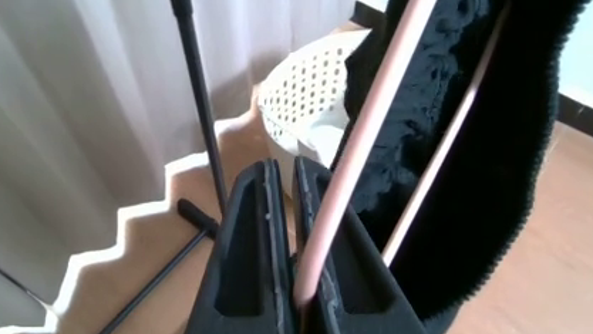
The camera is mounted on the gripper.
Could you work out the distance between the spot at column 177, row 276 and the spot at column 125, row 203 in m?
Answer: 0.26
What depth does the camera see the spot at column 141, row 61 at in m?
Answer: 1.06
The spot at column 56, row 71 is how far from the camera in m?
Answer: 0.89
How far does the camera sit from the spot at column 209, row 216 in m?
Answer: 1.32
